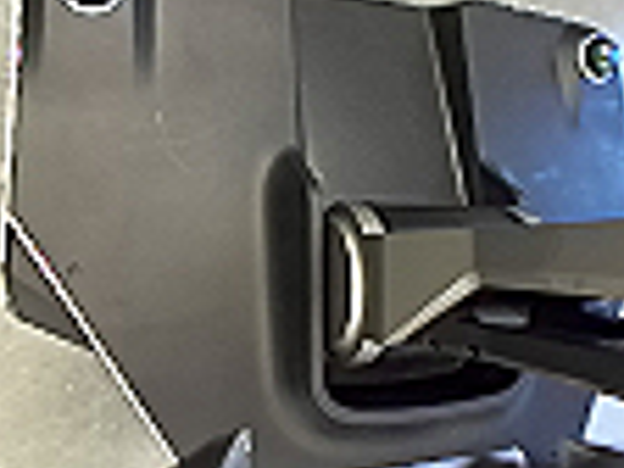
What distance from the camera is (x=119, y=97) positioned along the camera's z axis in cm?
40.3

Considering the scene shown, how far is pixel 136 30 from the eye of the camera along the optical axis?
0.41 metres

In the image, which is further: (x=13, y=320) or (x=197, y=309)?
(x=13, y=320)

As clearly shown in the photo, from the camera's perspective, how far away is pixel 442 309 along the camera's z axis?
307 millimetres

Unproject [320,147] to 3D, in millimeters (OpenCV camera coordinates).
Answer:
(8, -83, 486)

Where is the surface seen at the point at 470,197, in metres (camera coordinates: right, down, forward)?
(0.166, -0.038, 0.526)

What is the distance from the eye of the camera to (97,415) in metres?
0.68

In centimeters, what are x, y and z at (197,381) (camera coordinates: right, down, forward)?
(-8.6, 11.1, 38.2)

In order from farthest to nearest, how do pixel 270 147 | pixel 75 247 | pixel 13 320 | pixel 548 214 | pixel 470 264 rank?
1. pixel 13 320
2. pixel 548 214
3. pixel 270 147
4. pixel 75 247
5. pixel 470 264

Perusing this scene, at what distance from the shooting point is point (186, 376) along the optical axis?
1.249ft

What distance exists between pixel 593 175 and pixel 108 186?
0.51m

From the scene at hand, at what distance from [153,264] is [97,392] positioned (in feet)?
1.25

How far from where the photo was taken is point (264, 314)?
0.40 metres

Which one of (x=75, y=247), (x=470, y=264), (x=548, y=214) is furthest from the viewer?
(x=548, y=214)

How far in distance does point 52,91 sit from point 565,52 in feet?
1.77

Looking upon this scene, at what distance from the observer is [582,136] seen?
1.883 feet

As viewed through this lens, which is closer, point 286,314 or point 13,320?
point 286,314

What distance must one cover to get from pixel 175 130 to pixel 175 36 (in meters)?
0.08

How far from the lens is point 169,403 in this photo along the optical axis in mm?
374

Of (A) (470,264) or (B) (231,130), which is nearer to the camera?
(A) (470,264)

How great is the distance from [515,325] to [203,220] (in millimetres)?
242

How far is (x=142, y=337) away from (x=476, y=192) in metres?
0.35

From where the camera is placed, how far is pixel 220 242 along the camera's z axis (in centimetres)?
40.6
